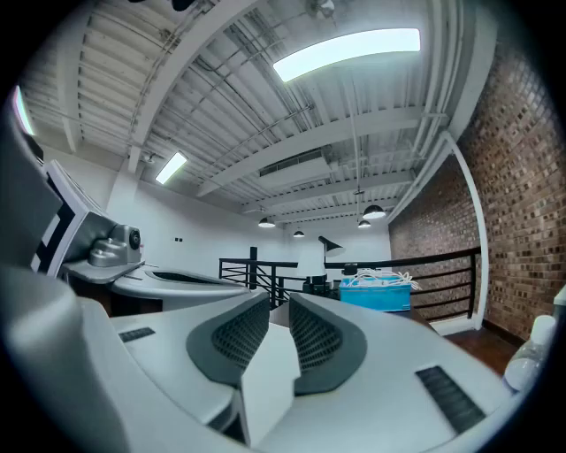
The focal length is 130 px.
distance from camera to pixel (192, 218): 3.10 meters.
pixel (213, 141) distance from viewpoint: 1.86 meters.
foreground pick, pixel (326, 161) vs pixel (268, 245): Pixel (326, 161).
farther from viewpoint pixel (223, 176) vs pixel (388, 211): Pixel (388, 211).
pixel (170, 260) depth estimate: 2.53 meters.
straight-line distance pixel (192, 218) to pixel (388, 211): 6.39 meters.
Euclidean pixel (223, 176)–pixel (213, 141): 0.86 meters.
